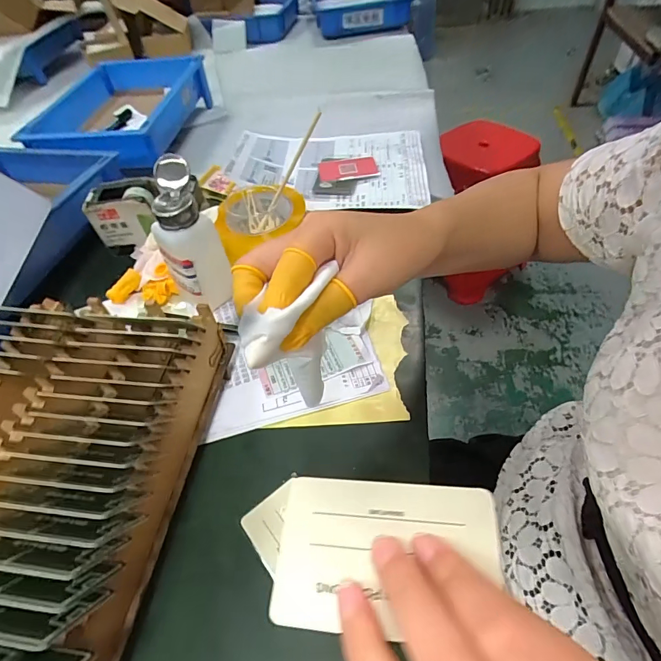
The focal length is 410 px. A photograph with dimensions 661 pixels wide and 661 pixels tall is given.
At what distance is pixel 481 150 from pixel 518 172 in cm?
88.2

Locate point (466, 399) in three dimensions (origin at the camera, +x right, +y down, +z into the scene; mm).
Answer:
(395, 200, 1191)

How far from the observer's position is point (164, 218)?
14.98 inches

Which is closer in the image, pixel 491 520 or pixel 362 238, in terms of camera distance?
pixel 491 520

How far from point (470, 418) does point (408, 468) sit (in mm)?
893

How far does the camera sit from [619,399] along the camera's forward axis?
260mm

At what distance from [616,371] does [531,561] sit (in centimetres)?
19.3

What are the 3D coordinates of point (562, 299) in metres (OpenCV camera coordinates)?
(0.772, -0.104, 1.363)

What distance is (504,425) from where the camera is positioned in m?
1.128

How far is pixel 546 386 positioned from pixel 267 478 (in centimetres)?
108.6

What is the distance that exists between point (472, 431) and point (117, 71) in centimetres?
115.0

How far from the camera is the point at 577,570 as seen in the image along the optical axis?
1.037ft

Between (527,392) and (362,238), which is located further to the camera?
(527,392)

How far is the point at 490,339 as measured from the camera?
1.312m

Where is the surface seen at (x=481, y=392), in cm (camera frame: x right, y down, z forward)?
(44.2, 18.0, 120.2)

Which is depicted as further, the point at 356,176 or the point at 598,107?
the point at 598,107

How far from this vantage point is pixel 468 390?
121.0 cm

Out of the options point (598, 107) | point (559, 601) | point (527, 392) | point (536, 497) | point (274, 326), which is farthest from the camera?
point (598, 107)

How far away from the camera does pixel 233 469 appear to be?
0.351m

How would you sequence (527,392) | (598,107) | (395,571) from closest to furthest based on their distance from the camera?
(395,571) → (527,392) → (598,107)

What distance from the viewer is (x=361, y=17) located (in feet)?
2.823

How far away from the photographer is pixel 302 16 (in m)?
0.963

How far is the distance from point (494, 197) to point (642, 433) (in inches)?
8.27
